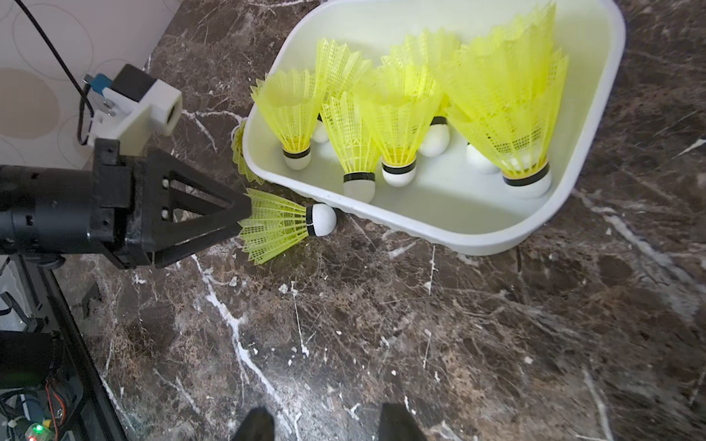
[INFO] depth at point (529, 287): 22.0 cm.
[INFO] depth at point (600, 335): 19.8 cm.
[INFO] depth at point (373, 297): 25.9 cm.
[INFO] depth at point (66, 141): 56.4 cm.
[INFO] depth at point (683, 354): 18.3 cm.
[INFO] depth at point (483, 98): 19.1 cm.
